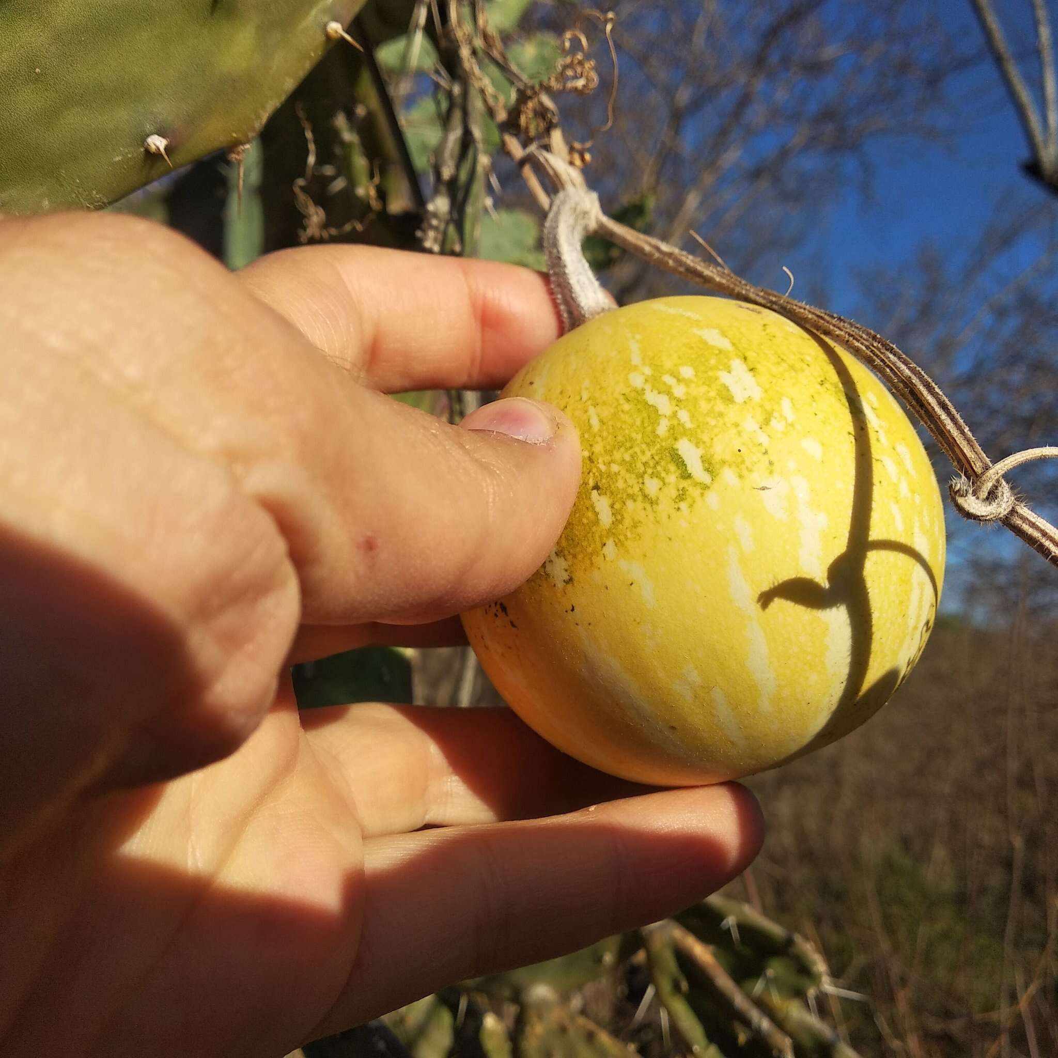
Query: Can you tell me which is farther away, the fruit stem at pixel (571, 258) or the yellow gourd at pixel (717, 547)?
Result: The fruit stem.
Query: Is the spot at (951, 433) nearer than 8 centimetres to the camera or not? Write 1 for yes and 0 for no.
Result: 0
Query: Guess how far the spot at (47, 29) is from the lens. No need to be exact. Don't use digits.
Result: Sixteen centimetres.
